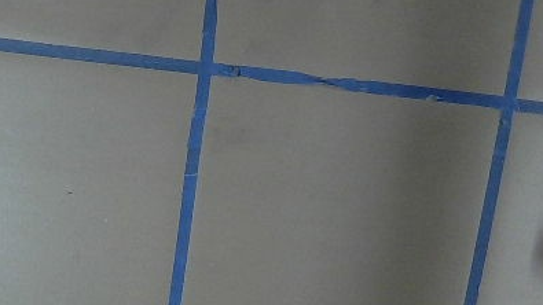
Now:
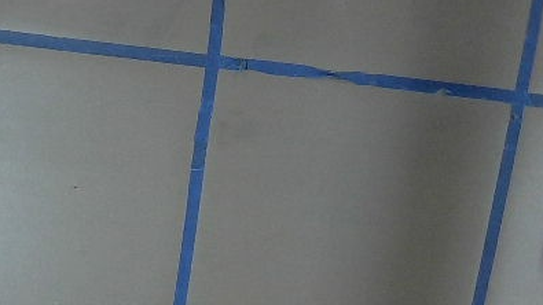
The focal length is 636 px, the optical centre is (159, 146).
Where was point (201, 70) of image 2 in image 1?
[194, 77]
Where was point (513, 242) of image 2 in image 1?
[503, 246]
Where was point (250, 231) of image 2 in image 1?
[244, 236]
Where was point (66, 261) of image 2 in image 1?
[61, 266]
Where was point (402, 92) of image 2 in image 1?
[392, 98]
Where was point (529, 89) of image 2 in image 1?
[518, 95]
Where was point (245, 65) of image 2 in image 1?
[238, 71]
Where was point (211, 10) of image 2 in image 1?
[203, 17]
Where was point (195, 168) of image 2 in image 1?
[189, 173]
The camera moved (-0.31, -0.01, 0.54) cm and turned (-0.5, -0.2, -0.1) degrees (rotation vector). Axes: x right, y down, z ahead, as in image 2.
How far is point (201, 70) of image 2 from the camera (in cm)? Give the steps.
In image 1: (194, 77)
Lens distortion: small
With the camera's turn undone = (194, 77) rotated by (0.5, 0.2, 0.1) degrees = (196, 71)
Shift in x = 196 - 201 = -5 px, too small to triangulate
Estimated depth ~ 48.9 cm
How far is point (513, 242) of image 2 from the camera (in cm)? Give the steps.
In image 1: (503, 246)
Lens distortion: small
With the camera's turn undone = (503, 246) rotated by (0.5, 0.2, 0.1) degrees = (505, 241)
Shift in x = 505 - 513 = -8 px, too small to triangulate
Estimated depth ~ 50.7 cm
